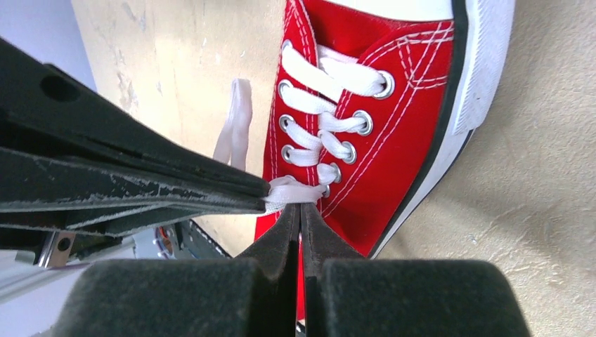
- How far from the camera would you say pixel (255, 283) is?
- approximately 1.4 inches
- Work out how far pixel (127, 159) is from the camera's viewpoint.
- approximately 4.0 inches
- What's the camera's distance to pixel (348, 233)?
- approximately 5.7 inches
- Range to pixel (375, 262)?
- approximately 1.4 inches
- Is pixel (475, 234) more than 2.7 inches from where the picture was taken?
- yes
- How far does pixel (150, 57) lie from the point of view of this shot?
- approximately 13.9 inches
